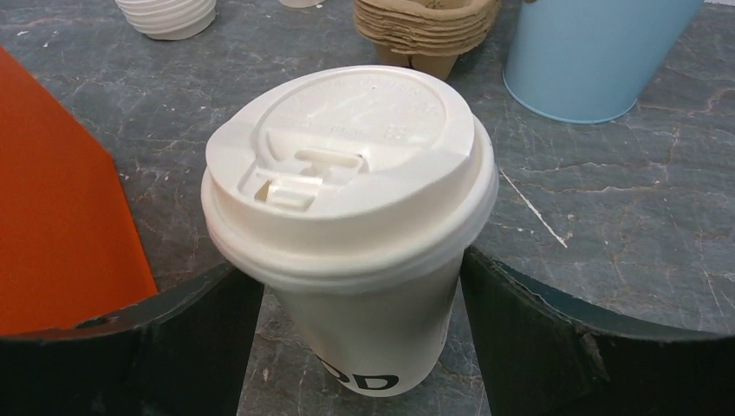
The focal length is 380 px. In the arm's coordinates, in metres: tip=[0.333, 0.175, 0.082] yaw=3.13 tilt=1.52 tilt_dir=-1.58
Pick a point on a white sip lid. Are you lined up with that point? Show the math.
White sip lid: pixel (347, 185)
Where the gripper would land if lowered vertically: (361, 251)
Gap right in the image: about -0.001 m
Gap up in the image: about -0.017 m, ignoring height (the point only appears above the landing spot because of the viewpoint)
Image right, in the arm's axes = (cos(yaw), sin(yaw)) = (cos(3.13), sin(3.13)) = (-1.000, 0.012)
Image up, in the arm's axes = (-sin(yaw), cos(yaw)) = (-0.012, -1.000)
Move = gap right * image right + gap up * image up = -0.001 * (-1.000, 0.012) + (-0.017) * (-0.012, -1.000) = (0.001, 0.017) m
New position = tip + move = (0.333, 0.175) + (0.001, 0.017) = (0.334, 0.192) m
Length of the move = sqrt(0.001^2 + 0.017^2) = 0.017 m
Lined up (within 0.02 m)? 0.017 < 0.02, so yes
